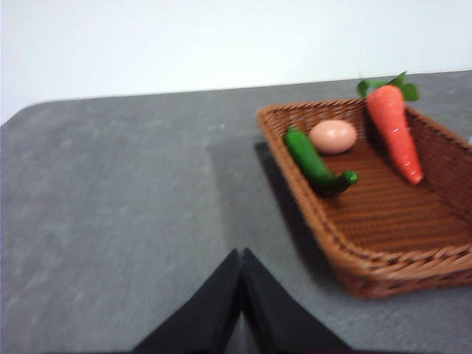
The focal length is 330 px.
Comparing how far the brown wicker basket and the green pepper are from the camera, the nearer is the brown wicker basket.
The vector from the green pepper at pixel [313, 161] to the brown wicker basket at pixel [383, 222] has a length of 9 cm.
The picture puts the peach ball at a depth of 41 cm.
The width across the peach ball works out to 6 cm.
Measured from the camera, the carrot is 39 cm away.
